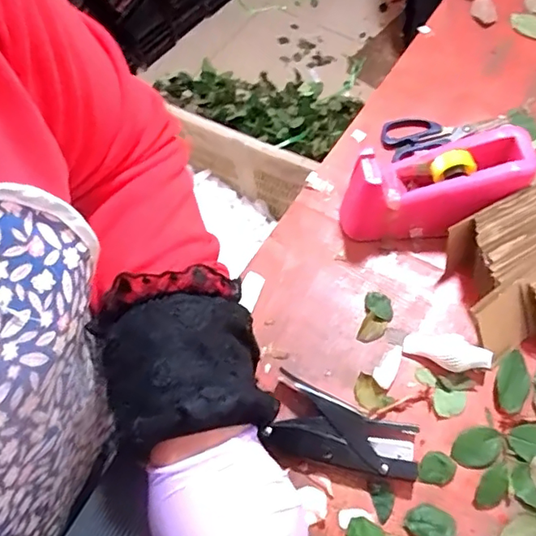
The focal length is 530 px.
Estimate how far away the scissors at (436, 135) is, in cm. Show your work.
Opposite edges: (392, 153), (504, 116)
Physical span parallel to the image plane: about 15.5 cm
Span in the image = sqrt((504 - 392)^2 + (153 - 116)^2) = 118 px
Depth = focal length * physical span / span in the image = 530 * 15.5 / 118 = 69.6 cm
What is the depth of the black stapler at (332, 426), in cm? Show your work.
Opposite edges: (262, 432), (417, 477)
Physical span parallel to the image plane: about 15.0 cm
Span in the image = sqrt((417 - 262)^2 + (477 - 432)^2) = 161 px
Depth = focal length * physical span / span in the image = 530 * 15.0 / 161 = 49.4 cm
